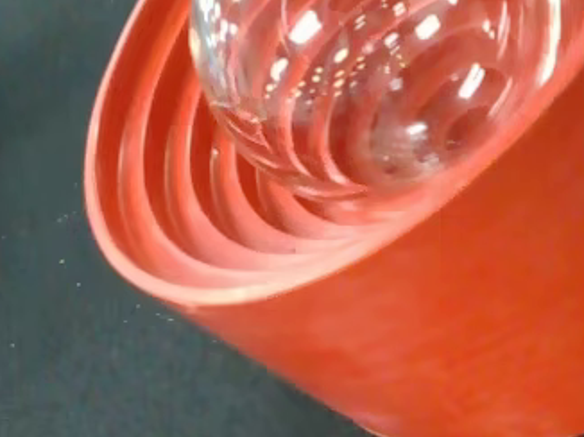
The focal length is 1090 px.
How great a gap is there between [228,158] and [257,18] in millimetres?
28

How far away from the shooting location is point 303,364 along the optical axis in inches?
5.46

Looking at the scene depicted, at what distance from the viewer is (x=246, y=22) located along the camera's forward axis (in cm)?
14.7

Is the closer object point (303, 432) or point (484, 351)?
point (484, 351)

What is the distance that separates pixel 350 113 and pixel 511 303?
0.038 meters

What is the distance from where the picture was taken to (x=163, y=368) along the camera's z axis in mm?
211

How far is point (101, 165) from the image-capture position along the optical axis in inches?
6.49

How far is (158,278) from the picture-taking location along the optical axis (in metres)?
0.141

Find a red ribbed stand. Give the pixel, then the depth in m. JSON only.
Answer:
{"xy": [556, 280], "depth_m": 0.122}

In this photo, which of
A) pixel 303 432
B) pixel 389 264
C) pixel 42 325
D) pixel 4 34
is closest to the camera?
pixel 389 264

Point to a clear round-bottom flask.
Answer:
(378,27)

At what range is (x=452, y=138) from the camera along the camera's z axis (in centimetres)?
14.6

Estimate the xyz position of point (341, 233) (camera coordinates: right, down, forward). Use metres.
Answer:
(0.007, 0.002, 0.150)

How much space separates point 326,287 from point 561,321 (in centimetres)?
2.9

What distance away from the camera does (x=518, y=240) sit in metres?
0.117

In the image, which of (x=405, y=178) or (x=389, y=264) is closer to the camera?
(x=389, y=264)

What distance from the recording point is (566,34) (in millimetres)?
139

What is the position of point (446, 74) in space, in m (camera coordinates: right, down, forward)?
(0.021, -0.019, 0.146)
